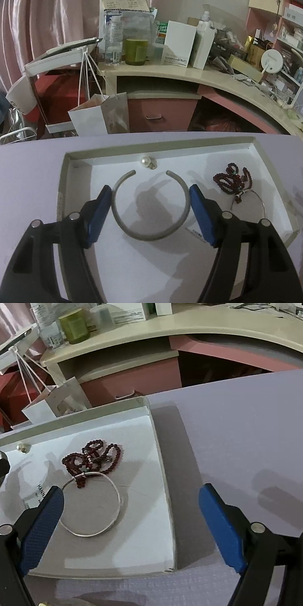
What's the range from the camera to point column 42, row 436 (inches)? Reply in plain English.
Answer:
That's 10.2 inches.
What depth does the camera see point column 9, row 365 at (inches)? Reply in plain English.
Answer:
The depth is 17.1 inches.
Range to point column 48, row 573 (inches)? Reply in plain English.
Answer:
5.9 inches from the camera.
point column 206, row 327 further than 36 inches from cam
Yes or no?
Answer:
no
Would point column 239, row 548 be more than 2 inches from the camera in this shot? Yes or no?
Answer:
yes
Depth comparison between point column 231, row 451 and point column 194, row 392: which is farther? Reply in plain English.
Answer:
I'd go with point column 194, row 392.
